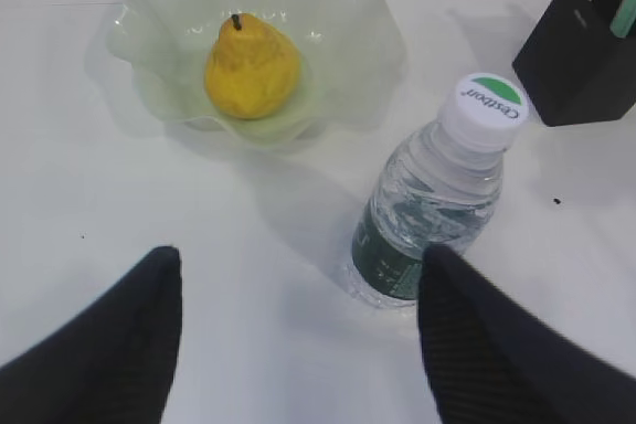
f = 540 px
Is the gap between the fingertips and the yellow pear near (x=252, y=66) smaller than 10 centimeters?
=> No.
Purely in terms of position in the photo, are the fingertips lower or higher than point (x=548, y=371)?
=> Higher.
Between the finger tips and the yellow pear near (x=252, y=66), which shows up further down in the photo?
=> The finger tips.
